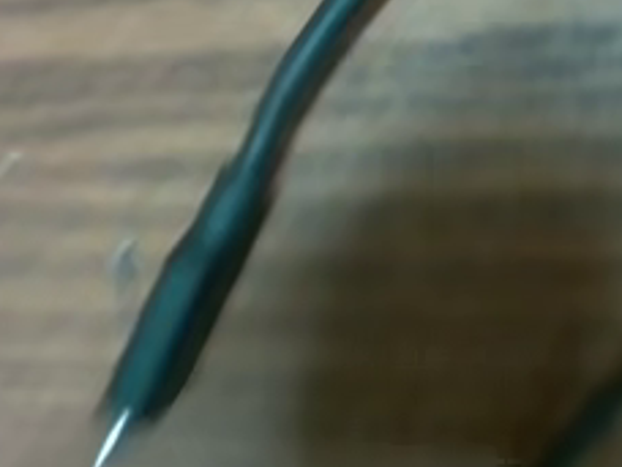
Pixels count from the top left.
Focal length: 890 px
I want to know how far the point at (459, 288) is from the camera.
~11.4 cm.

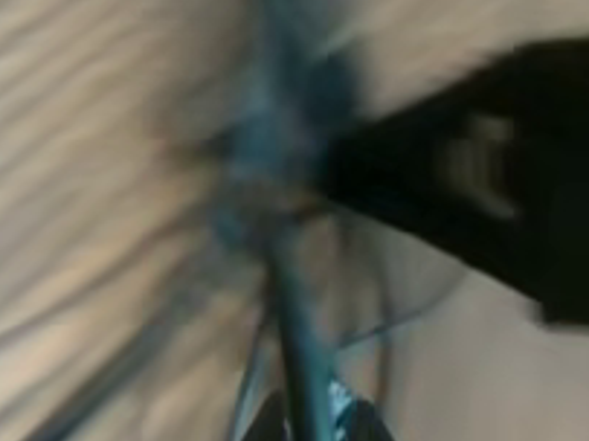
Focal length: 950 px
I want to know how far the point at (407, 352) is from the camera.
~31.6 cm.

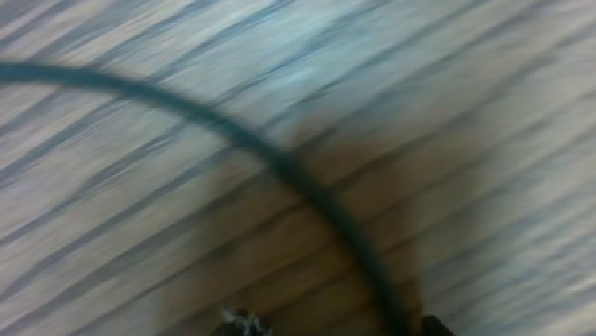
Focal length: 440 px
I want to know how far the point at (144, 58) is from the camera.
~9.7 cm.

